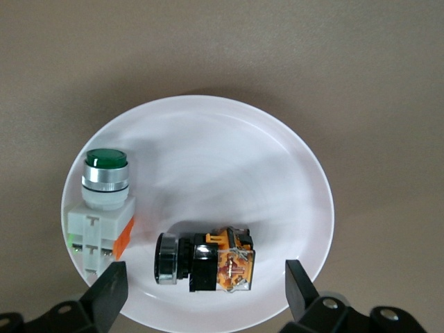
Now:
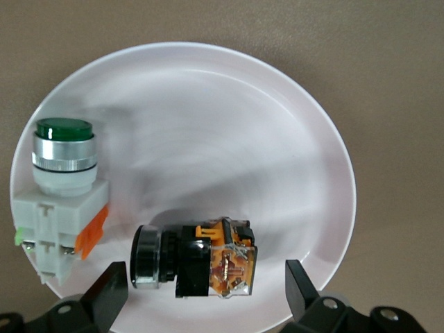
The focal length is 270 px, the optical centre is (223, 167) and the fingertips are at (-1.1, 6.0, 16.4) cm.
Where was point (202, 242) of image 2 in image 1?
[211, 246]
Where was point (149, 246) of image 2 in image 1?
[169, 250]
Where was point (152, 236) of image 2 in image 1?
[171, 241]
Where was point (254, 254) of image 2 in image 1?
[252, 256]
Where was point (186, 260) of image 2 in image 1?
[198, 261]
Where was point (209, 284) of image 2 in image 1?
[216, 280]
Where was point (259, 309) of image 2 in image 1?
[258, 302]
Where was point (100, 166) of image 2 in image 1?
[130, 185]
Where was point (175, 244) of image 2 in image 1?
[189, 248]
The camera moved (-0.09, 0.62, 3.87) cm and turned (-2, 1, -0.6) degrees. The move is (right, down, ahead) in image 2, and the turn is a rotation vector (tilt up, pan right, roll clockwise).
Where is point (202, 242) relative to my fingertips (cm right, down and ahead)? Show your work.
Match in image 1: (211, 246)
Lens distortion: small
Without the rotation = (211, 246) rotated by (2, -1, 0.6) degrees = (206, 236)
Parallax in y = 236 - 242 = -6 px, too small to triangulate
Estimated depth ≈ 14.9 cm
Right of the camera = (x - centre x) · depth / focal length = (202 - 223) · 14.9 / 270 = -1.2 cm
Down from the camera = (y - centre y) · depth / focal length = (242 - 167) · 14.9 / 270 = 4.1 cm
Offset = (right, down, depth) - fingertips = (-1.2, 4.1, 14.9) - (-1.1, 6.0, 16.4) = (-0.1, -1.9, -1.5) cm
Is that point where the fingertips would close? no
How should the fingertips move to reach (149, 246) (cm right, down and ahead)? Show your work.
Match in image 1: (169, 250)
Lens distortion: small
Without the rotation = (169, 250) rotated by (2, -1, 0.6) degrees = (164, 239)
Parallax in x = 164 - 149 = 15 px
Pixels from centre = 164 - 223 = -59 px
Depth = (focal length · move right - pixels from centre · move ahead) / parallax = (270 · (-0.09) - (-59) · 3.87) / 15 = (-24.3 - (-228.33)) / 15 = 204.03 / 15 = 13.6 cm
Right of the camera = (x - centre x) · depth / focal length = (149 - 223) · 13.6 / 270 = -3.7 cm
Down from the camera = (y - centre y) · depth / focal length = (246 - 167) · 13.6 / 270 = 4.0 cm
Offset = (right, down, depth) - fingertips = (-3.7, 4.0, 13.6) - (-1.1, 6.0, 16.4) = (-2.6, -2.0, -2.8) cm
Is that point where the fingertips would close? no
